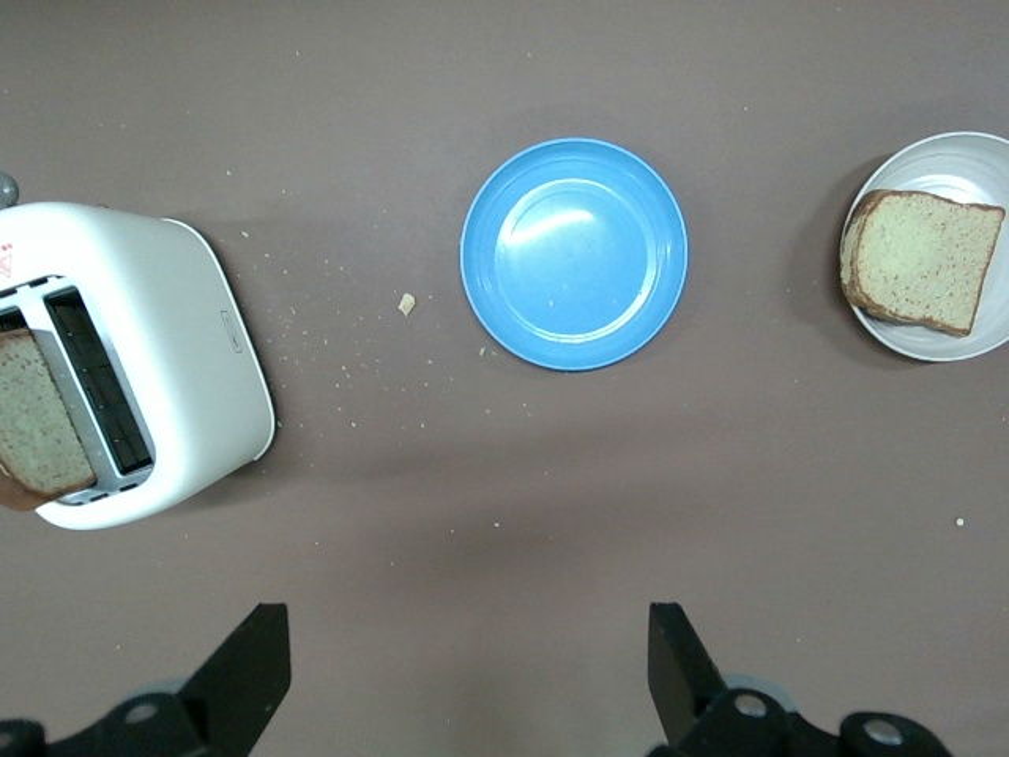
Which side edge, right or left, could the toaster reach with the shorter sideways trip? left
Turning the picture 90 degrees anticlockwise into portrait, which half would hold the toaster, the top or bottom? bottom
